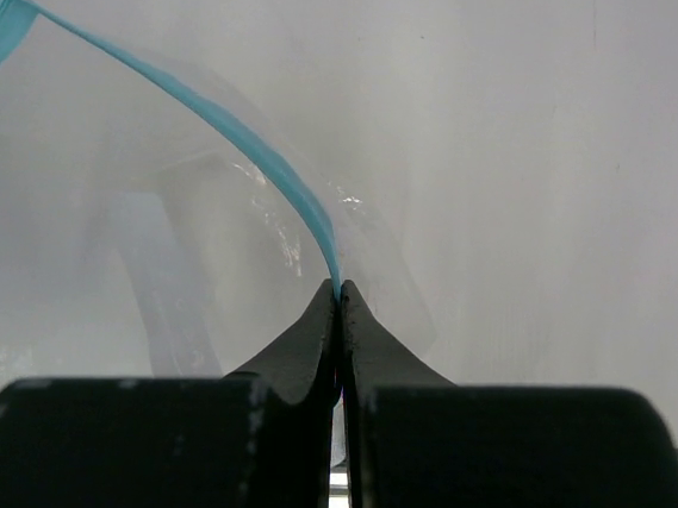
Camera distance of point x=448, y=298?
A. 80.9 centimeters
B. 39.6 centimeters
B.
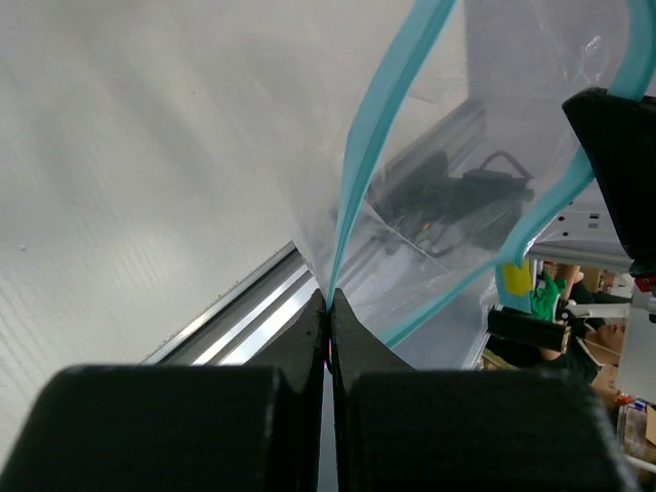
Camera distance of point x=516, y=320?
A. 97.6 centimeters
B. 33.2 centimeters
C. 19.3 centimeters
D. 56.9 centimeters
A.
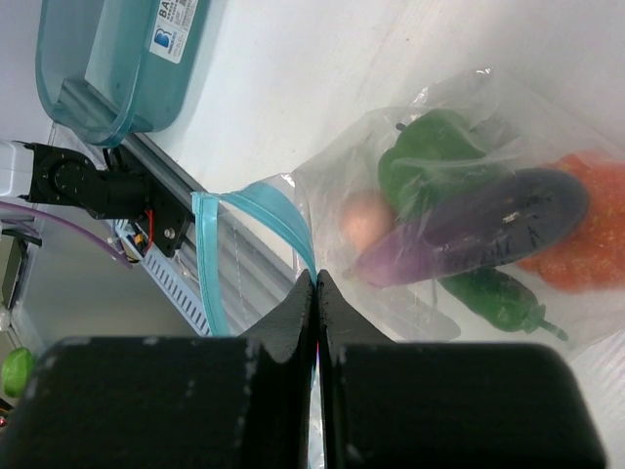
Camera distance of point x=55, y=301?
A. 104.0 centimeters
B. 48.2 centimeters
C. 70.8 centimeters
C.
